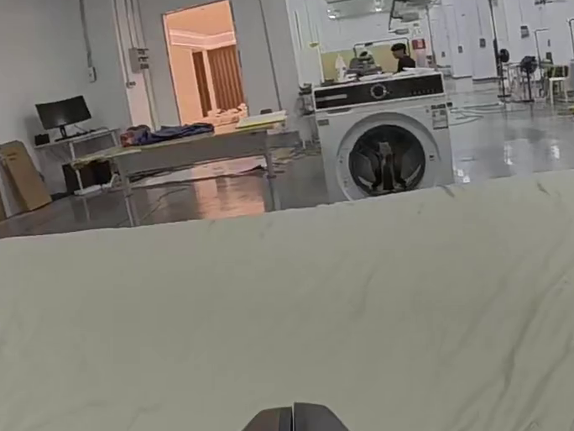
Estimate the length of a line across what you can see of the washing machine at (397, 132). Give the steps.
Physical size ≈ 58.2 cm
Edges: (320, 143), (448, 126)
Size in the image = √((448 - 320)² + (143 - 126)²) = 129 px
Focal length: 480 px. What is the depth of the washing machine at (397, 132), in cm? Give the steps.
Distance from the camera = focal length · physical size / size in the image = 480 · 58.2 / 129 = 216.6 cm
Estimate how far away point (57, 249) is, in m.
1.149
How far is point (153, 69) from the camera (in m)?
7.095
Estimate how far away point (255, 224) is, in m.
1.106
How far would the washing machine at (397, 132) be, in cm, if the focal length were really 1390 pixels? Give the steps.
Distance from the camera = focal length · physical size / size in the image = 1390 · 58.2 / 129 = 627.1 cm
